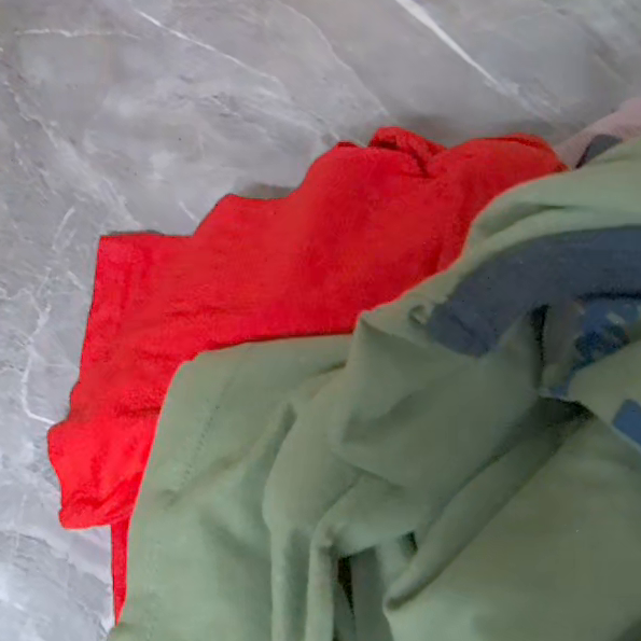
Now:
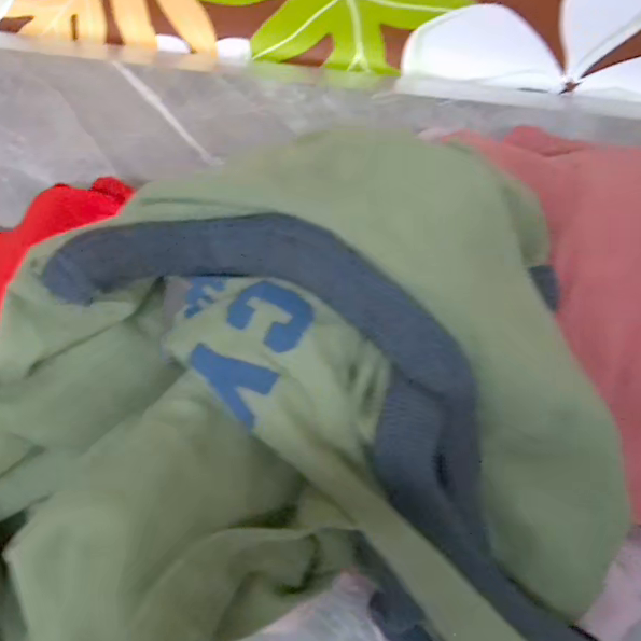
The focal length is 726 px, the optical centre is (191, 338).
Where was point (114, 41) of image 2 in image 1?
out of view
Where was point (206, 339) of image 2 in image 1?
[634, 395]
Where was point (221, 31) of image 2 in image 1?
out of view
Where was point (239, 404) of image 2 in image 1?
out of view
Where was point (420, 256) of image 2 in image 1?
out of view
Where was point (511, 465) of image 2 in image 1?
out of view
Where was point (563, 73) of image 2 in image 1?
out of view
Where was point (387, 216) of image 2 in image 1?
out of view
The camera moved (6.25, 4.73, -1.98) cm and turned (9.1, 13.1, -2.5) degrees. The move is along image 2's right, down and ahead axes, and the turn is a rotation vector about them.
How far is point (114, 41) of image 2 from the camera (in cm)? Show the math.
In image 1: out of view, so can't triangulate
Depth ≈ 54.6 cm
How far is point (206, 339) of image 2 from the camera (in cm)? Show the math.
In image 1: (634, 395)
Lens distortion: small
Without the rotation = (634, 395) rotated by (-9.1, -13.1, 2.5) degrees = (434, 516)
Disparity in x = 434 - 206 = 228 px
Pixels from centre = 434 - 191 = 243 px
Depth = (focal length × move right - pixels from centre × move ahead) / disparity = (726 × 6.25 - 243 × (-1.98)) / 228 = (4537.5 - (-481.14)) / 228 = 5018.64 / 228 = 22.0 cm
